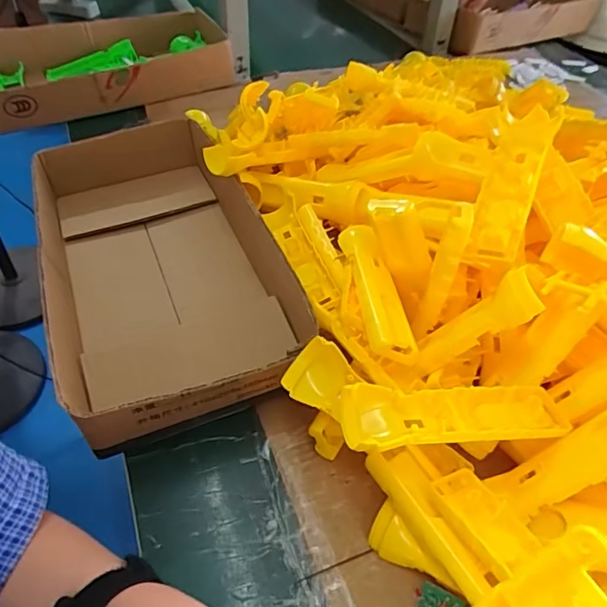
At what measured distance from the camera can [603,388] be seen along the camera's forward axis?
375 mm

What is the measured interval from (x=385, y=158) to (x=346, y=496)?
356mm

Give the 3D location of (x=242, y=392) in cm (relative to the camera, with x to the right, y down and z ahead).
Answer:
(-5.2, 7.6, 43.4)

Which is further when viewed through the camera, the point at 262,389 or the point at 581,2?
the point at 581,2

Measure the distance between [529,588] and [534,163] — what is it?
1.209 feet

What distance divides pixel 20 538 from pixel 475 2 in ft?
4.59

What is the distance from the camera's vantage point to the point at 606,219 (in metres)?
0.43

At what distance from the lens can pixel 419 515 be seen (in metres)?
0.37

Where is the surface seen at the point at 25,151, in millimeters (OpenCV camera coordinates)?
(-662, -363, 1194)

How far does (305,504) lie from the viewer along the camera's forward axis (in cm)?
41.0

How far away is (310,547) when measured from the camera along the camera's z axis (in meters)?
0.39

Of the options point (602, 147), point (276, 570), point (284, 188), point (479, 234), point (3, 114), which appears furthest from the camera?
point (3, 114)

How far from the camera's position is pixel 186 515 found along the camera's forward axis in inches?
15.94

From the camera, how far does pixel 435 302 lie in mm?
447

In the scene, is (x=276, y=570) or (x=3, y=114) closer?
(x=276, y=570)

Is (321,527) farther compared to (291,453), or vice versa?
(291,453)

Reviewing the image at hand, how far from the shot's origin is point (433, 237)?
0.49m

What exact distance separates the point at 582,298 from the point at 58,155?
2.008 ft

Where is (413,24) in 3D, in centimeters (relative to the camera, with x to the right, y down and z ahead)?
(26.9, -68.4, 125.6)

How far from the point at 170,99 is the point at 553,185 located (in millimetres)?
663

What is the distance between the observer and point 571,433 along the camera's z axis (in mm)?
372

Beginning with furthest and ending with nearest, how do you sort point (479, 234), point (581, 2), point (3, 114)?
1. point (581, 2)
2. point (3, 114)
3. point (479, 234)

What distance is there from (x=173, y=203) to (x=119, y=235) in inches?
3.21
